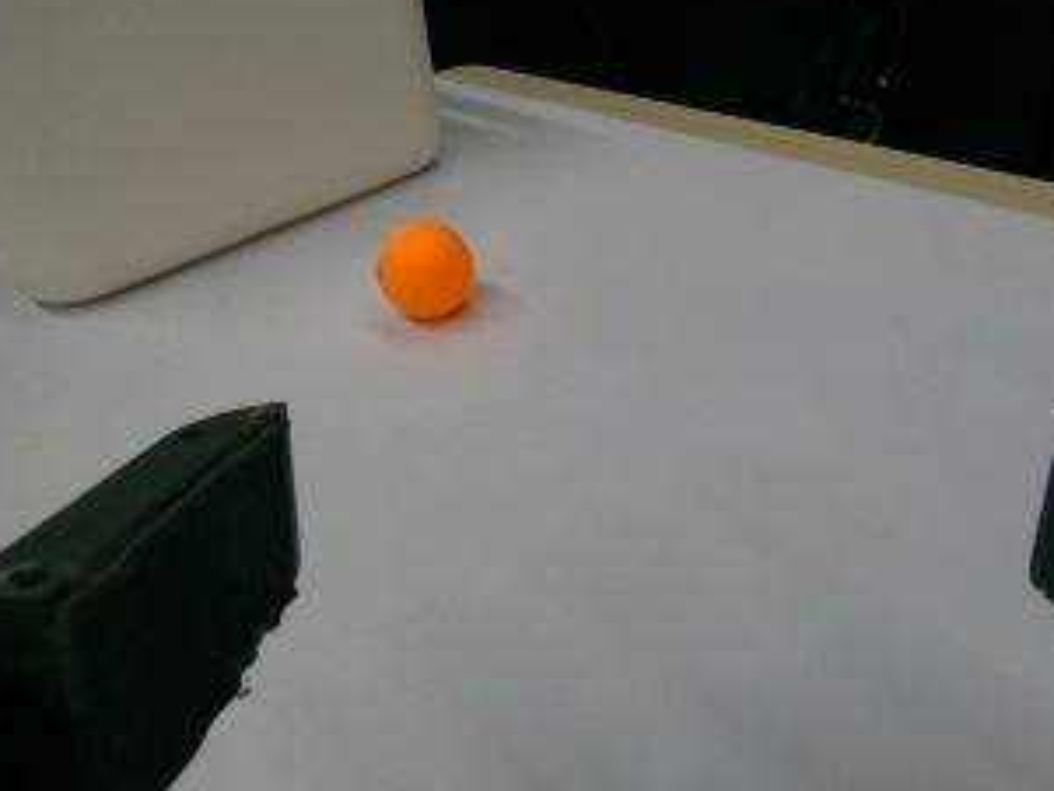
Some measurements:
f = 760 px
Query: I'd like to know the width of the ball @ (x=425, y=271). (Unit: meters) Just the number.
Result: 0.038
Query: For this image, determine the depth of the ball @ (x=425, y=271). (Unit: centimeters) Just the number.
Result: 30.6
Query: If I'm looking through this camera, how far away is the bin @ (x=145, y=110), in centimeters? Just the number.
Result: 34.0
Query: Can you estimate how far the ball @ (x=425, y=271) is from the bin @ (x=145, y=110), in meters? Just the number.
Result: 0.158
